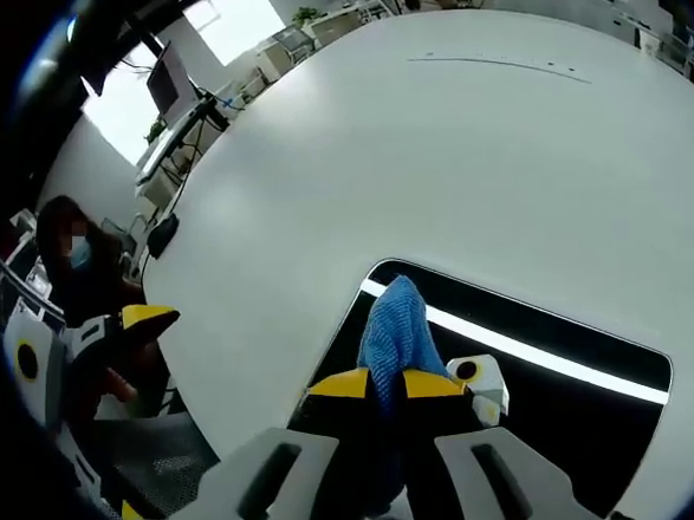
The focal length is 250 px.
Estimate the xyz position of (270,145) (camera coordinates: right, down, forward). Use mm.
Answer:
(-122, -175, 343)

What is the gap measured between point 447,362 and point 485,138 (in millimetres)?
190

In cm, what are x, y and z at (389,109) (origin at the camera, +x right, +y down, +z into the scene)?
(4.8, -18.3, 25.9)

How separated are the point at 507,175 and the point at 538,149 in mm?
50

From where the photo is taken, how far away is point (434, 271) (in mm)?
146

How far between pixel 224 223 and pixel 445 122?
0.945ft

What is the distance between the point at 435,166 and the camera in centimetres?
18.9

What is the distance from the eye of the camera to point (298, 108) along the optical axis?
37.8cm

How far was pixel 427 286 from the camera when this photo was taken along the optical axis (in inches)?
5.68

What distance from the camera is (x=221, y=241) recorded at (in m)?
0.280

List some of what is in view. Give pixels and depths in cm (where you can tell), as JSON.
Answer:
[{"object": "cloth", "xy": [394, 332], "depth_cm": 10.5}, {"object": "mirror", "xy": [547, 326]}]

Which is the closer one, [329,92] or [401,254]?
[401,254]

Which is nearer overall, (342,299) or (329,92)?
(342,299)

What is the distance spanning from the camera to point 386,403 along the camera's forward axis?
0.087 m

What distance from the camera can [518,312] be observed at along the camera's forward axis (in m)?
0.112

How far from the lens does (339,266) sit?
18.4 cm

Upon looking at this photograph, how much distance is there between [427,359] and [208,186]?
45.8 centimetres

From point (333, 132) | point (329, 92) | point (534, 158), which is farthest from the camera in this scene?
point (329, 92)
